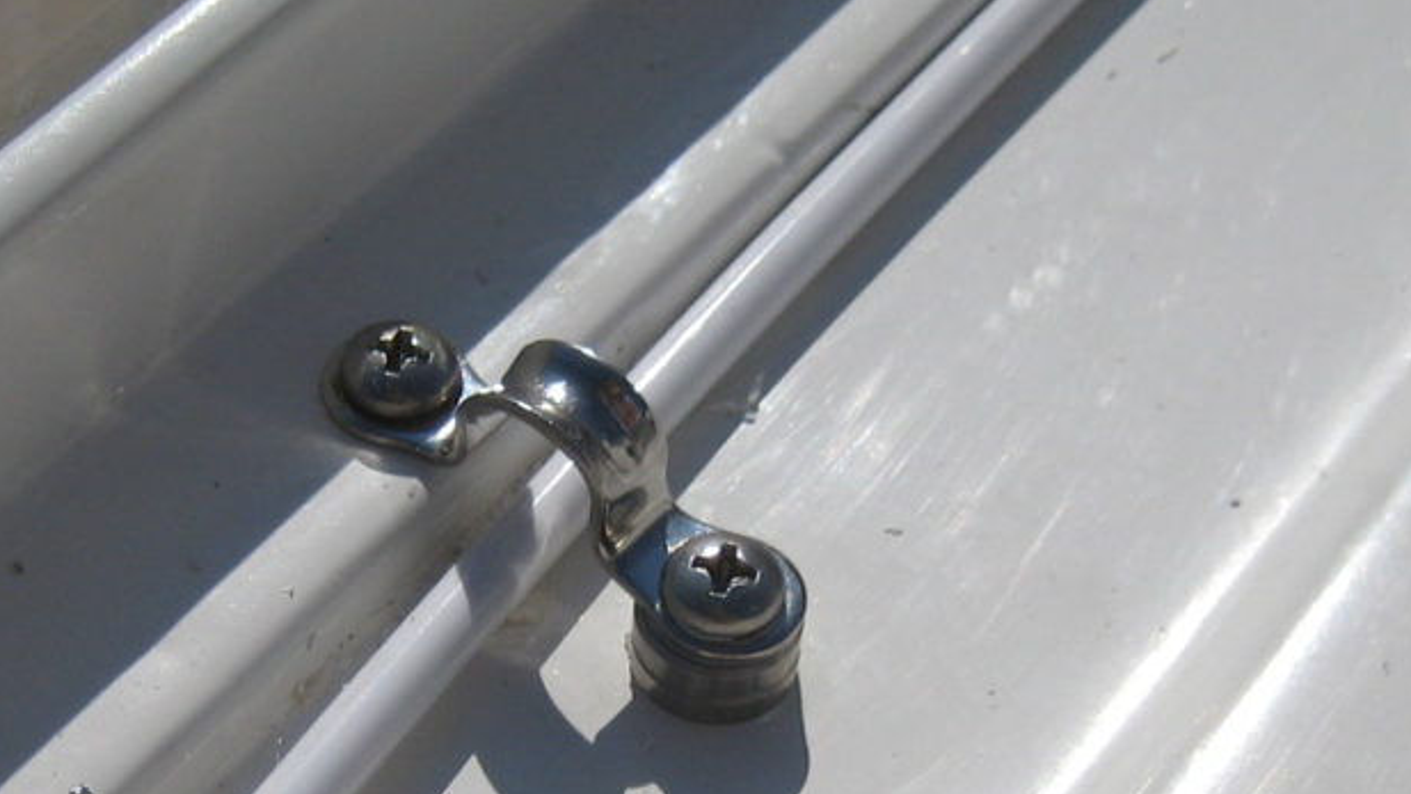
How far is the stainless steel fitting near (632, 506) from where the picture was taken in millimeters? Number only. Answer: 258
How far does the surface at (1327, 502) lie from the point of view of this shot in millimeters? Number only. Answer: 272
Please compute the straight-line distance between the stainless steel fitting near (632, 506) and the surface at (24, 291). Answer in millimeters. Number only. Answer: 55
I'd like the distance from the camera to the surface at (1105, 419). Answer in millimeters. Number only. Answer: 278
In this picture, how far from the camera is the surface at (24, 291) in millimeters? Number only. Answer: 259
